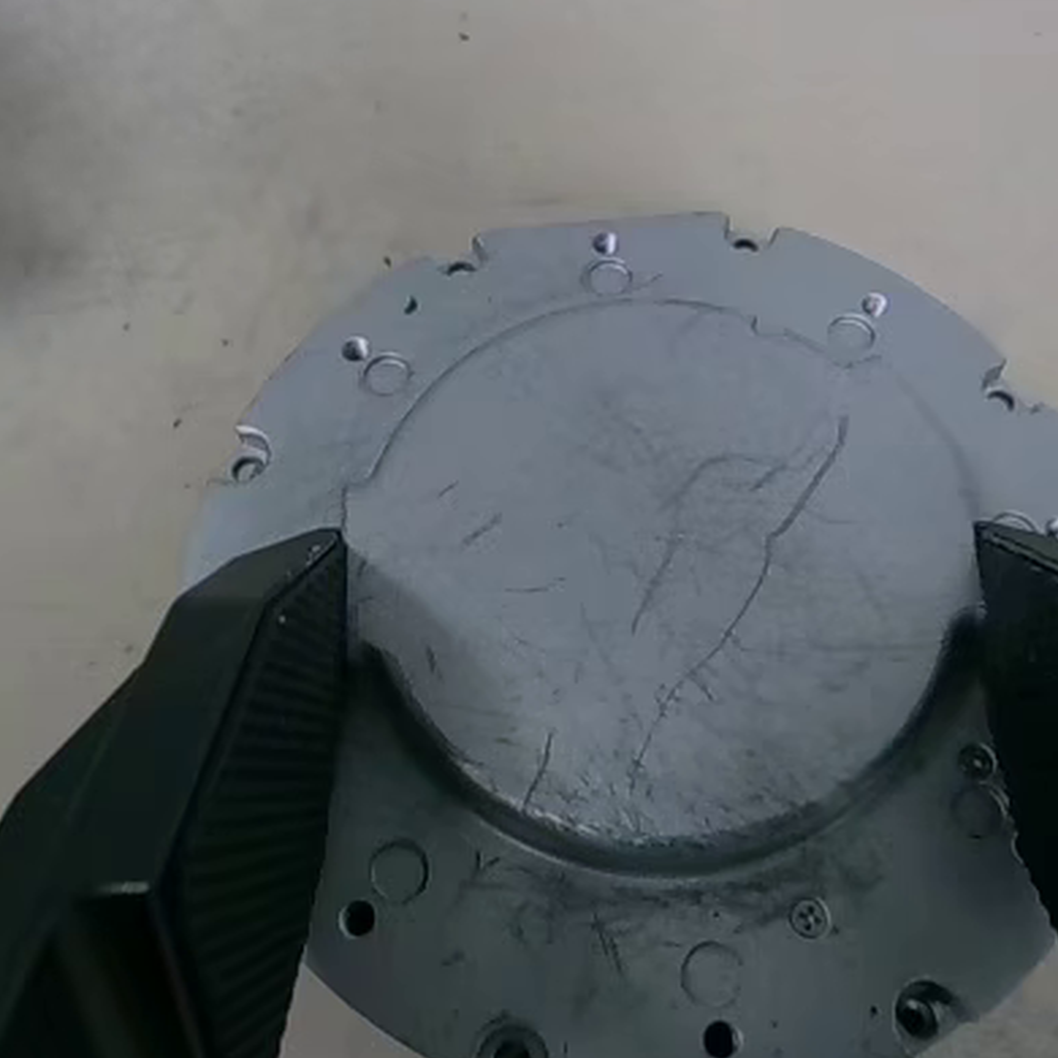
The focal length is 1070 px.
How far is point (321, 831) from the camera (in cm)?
8.7
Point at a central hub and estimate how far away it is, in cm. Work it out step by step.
Position in the image: (657, 533)
Endpoints: (432, 385), (893, 742)
Span in pixels = sqrt((893 - 432)**2 + (742 - 385)**2) = 583 px
Real span ~ 5.3 cm
Depth = focal length * real span / span in pixels = 1070 * 5.3 / 583 = 9.7 cm
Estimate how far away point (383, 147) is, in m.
0.179
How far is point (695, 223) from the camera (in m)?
0.120
